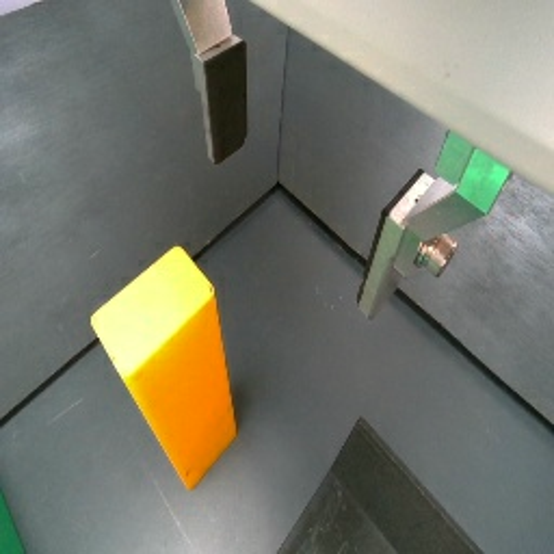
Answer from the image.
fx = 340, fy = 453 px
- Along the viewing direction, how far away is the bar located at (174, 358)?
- The camera is 15.8 cm from the bar located at (174, 358).
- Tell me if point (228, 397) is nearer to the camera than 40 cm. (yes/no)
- yes
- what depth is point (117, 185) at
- Point (117, 185) sits about 31.8 cm away.
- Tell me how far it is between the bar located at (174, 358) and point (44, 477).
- Close to 19.0 cm.
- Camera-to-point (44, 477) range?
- It's roughly 26.2 cm from the lens.
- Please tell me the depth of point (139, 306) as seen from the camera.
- Maybe 15.5 cm.
